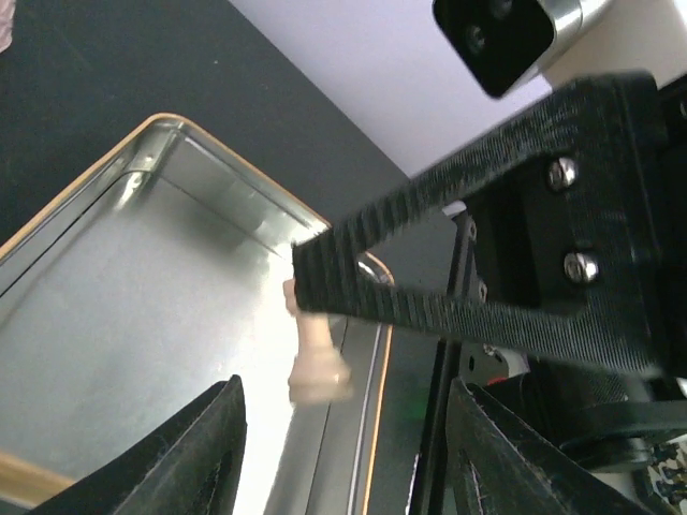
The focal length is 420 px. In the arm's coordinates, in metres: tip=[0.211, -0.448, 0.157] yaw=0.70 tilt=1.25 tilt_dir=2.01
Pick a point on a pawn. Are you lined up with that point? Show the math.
Pawn: at (320, 374)
Spot straight below the gripper: (342, 408)
Gap right in the image ~ -0.007 m
Gap up in the image ~ 0.007 m
Image right, in the arm's axes = (cos(yaw), sin(yaw)) = (cos(0.70), sin(0.70)) = (0.765, 0.644)
Image up, in the arm's axes = (-sin(yaw), cos(yaw)) = (-0.644, 0.765)
Move = gap right * image right + gap up * image up = -0.007 * (0.765, 0.644) + 0.007 * (-0.644, 0.765) = (-0.010, 0.001) m
Goal = tip + move = (0.211, -0.448) + (-0.010, 0.001) = (0.201, -0.447) m
Distance to move = sqrt((-0.010)**2 + 0.001**2) = 0.010 m
Lined up (within 0.02 m)? 0.010 < 0.02, so yes
